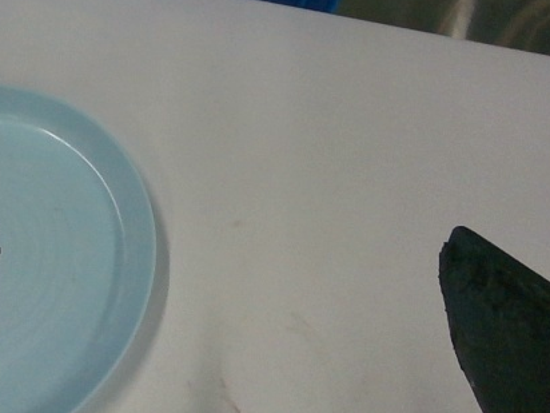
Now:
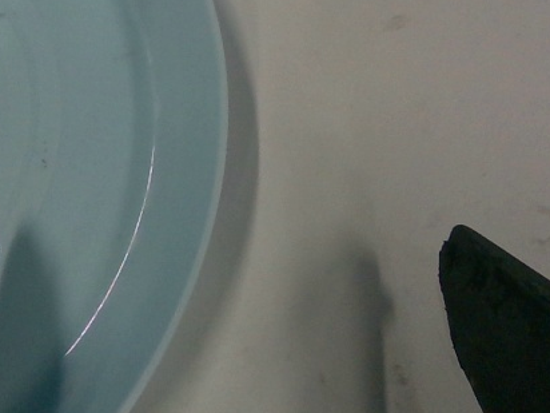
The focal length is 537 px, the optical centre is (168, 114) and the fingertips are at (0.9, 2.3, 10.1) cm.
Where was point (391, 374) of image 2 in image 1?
[218, 383]
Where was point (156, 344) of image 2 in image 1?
[119, 360]
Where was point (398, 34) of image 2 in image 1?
[236, 229]
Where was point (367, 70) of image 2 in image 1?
[221, 244]
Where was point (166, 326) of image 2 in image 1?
[124, 353]
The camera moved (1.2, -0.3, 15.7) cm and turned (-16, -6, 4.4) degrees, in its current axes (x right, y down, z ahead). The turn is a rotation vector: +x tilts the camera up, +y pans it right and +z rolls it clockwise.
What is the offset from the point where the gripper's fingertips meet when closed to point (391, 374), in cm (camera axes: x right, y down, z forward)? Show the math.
Same point in image 1: (218, 383)
Lens distortion: small
With the camera's turn undone = (218, 383) rotated by (16, 6, -4.4) degrees = (282, 211)
Parallax in y = 211 - 374 = -163 px
Pixels from centre = 211 - 114 = 97 px
Depth = (focal length · move down - pixels from centre · move ahead) / parallax = (537 · (-0.3) - 97 · 15.7) / (-163) = (-161.1 - 1522.9) / (-163) = -1684 / (-163) = 10.3 cm
Right of the camera = (x - centre x) · depth / focal length = (391 - 168) · 10.3 / 537 = 4.3 cm
Down from the camera = (y - centre y) · depth / focal length = (374 - 114) · 10.3 / 537 = 5.0 cm
Offset = (right, down, depth) - fingertips = (4.3, 5.0, 10.3) - (0.9, 2.3, 10.1) = (3.4, 2.7, 0.2) cm
Would closing now pinch that exact spot? no
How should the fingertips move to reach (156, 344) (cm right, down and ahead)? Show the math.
Same point in image 1: (119, 360)
Lens distortion: small
With the camera's turn undone = (119, 360) rotated by (16, 6, -4.4) degrees = (189, 196)
Parallax in y = 196 - 344 = -148 px
Pixels from centre = 196 - 114 = 82 px
Depth = (focal length · move down - pixels from centre · move ahead) / parallax = (537 · (-0.3) - 82 · 15.7) / (-148) = (-161.1 - 1287.4) / (-148) = -1448.5 / (-148) = 9.8 cm
Right of the camera = (x - centre x) · depth / focal length = (156 - 168) · 9.8 / 537 = -0.2 cm
Down from the camera = (y - centre y) · depth / focal length = (344 - 114) · 9.8 / 537 = 4.2 cm
Offset = (right, down, depth) - fingertips = (-0.2, 4.2, 9.8) - (0.9, 2.3, 10.1) = (-1.1, 1.9, -0.3) cm
Would closing now pinch that exact spot? maybe
